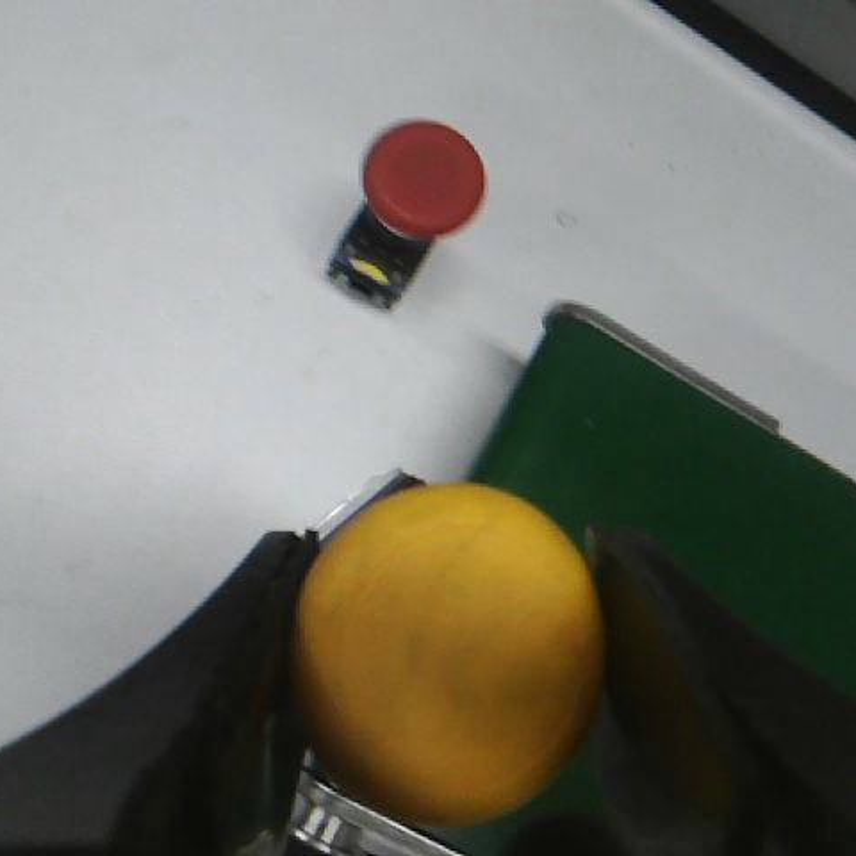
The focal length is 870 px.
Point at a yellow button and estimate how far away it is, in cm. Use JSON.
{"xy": [452, 673], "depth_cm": 9.8}
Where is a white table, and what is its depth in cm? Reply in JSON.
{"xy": [107, 355], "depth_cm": 29.8}
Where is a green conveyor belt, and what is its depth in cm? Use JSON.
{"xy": [732, 537], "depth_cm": 26.6}
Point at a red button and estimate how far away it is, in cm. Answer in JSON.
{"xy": [411, 200], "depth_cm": 25.7}
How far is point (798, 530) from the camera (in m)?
0.27
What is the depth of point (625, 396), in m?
0.27
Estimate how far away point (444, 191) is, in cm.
26.1
